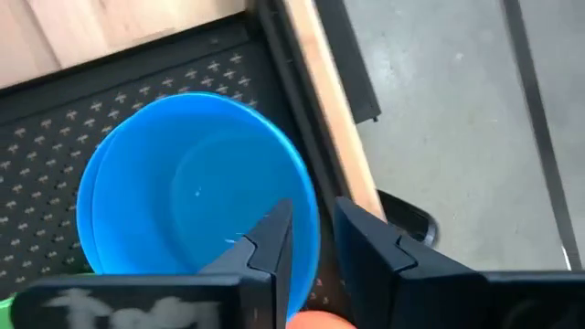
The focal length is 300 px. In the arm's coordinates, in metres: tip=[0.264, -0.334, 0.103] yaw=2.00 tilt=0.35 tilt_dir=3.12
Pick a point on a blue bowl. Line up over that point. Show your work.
Blue bowl: at (202, 164)
Spot straight below the gripper: (283, 182)
Error right in the image ≈ -0.053 m
Error up in the image ≈ 0.014 m
Image right, in the arm's axes = (cos(yaw), sin(yaw)) = (cos(2.00), sin(2.00)) = (-0.416, 0.909)
Image up, in the arm's axes = (-sin(yaw), cos(yaw)) = (-0.909, -0.416)
Move = error right × image right + error up × image up = -0.053 × (-0.416, 0.909) + 0.014 × (-0.909, -0.416) = (0.009, -0.054) m
Goal = tip + move = (0.264, -0.334) + (0.009, -0.054) = (0.273, -0.388) m
Distance to move = √(0.009² + (-0.054)²) = 0.055 m
Lined up before the move (within 0.02 m)? 0.055 ≥ 0.02, so no
